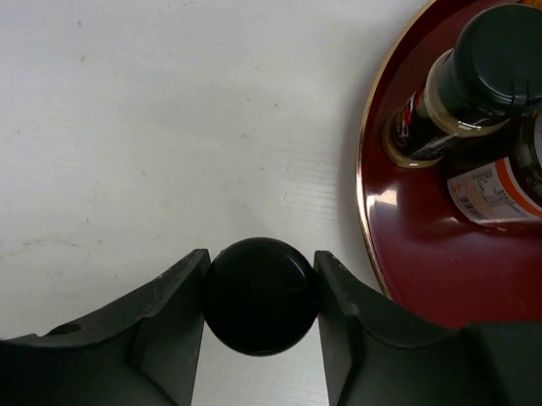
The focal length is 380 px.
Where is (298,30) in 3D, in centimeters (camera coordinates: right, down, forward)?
(1.8, -11.4, 25.4)

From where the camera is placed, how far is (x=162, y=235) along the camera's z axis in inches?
9.33

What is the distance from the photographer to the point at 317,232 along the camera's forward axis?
0.779 feet

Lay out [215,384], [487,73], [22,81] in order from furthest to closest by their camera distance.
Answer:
[22,81] → [215,384] → [487,73]

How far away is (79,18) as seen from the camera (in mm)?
255

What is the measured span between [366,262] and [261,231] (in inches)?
2.69

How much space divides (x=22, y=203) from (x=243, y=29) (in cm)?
18.0

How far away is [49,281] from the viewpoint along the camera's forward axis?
0.765 feet

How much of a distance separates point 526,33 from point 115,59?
0.23m

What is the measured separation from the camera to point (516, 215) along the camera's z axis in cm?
19.0

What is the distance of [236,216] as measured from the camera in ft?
0.78

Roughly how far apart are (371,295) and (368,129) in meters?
0.15

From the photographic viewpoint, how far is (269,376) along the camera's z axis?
0.742ft

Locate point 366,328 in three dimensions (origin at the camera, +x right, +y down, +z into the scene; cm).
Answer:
(1.9, 2.5, 7.3)

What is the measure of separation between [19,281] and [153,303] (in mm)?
193

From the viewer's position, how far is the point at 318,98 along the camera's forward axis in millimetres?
249

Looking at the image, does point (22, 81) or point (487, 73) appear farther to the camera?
point (22, 81)

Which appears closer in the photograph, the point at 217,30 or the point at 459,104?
the point at 459,104

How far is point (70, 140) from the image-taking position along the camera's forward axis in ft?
0.80

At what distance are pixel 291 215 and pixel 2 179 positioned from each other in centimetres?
18.5

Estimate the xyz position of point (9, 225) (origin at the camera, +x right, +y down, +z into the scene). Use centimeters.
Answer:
(-16.4, 1.4, 23.8)

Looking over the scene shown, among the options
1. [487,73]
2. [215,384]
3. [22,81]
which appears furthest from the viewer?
[22,81]
